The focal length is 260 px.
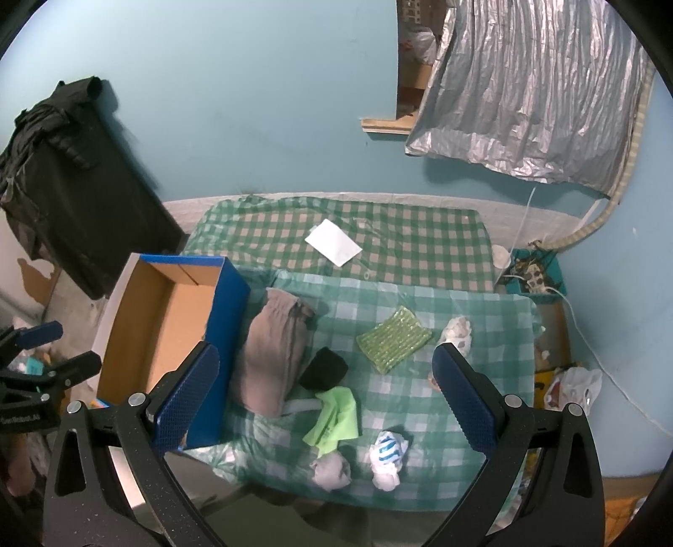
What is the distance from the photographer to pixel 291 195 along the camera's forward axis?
102.4cm

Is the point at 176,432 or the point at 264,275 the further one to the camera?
the point at 264,275

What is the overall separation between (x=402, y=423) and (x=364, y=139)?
0.784 meters

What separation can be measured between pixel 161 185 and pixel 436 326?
125.6 cm

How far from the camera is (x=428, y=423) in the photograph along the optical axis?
0.335 meters

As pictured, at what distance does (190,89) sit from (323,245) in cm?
73.1

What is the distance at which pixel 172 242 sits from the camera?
4.095 feet

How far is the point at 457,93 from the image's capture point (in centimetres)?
51.0

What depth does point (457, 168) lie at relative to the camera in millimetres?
781

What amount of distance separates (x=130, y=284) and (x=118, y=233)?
718 mm

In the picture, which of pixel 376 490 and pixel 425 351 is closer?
pixel 376 490

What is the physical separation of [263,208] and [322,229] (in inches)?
11.08

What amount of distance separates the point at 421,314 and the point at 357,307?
11.4 cm

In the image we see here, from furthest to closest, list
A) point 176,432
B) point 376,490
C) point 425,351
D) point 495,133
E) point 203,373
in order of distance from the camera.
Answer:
point 495,133
point 425,351
point 376,490
point 203,373
point 176,432

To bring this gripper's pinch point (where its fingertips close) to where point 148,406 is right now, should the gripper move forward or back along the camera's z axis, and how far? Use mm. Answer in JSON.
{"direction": "back", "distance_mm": 69}

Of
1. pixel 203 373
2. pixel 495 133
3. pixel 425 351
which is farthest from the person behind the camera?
pixel 495 133

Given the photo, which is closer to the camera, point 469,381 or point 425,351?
point 469,381

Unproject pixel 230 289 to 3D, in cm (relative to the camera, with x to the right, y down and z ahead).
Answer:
(-15.8, 2.8, 41.1)

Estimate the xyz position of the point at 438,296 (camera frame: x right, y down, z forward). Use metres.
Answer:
(0.205, 0.045, 0.441)

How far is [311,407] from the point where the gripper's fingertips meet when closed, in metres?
0.295

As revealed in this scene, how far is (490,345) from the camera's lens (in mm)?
380

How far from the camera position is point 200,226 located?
3.465 feet

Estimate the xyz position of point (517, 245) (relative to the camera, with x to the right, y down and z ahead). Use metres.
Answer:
(0.975, -0.138, 1.053)

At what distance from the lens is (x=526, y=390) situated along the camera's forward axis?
0.321 metres

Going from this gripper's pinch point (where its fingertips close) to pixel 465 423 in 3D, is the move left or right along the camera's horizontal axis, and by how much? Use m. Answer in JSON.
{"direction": "right", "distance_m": 0.049}

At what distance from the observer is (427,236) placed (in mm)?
905

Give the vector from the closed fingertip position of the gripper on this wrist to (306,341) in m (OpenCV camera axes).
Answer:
(-0.033, 0.076, 0.283)
